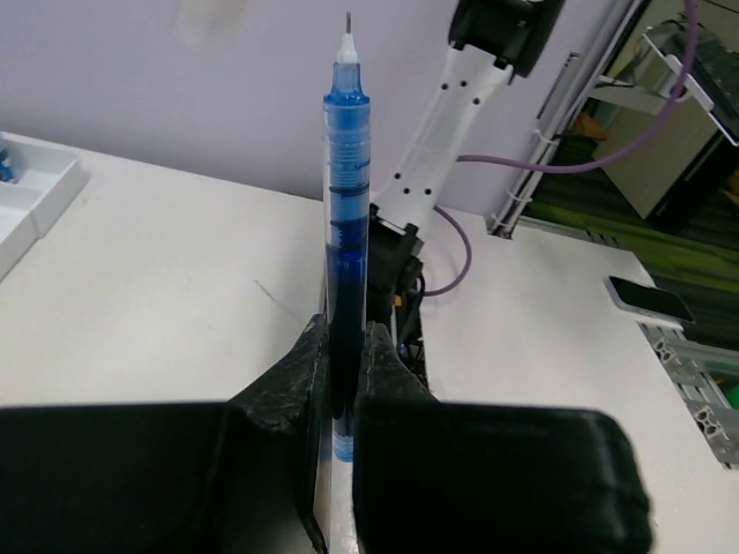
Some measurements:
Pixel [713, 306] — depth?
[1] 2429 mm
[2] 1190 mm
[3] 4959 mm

[1]

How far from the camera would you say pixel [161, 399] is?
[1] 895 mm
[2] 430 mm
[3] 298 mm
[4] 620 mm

[2]

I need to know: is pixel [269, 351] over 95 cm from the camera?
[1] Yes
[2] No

[2]

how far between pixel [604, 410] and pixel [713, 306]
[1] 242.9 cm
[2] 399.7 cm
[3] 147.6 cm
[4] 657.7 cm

[1]

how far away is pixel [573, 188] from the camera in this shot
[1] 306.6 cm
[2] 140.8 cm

[1]

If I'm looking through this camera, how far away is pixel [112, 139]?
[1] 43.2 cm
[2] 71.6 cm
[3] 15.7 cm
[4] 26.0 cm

[2]

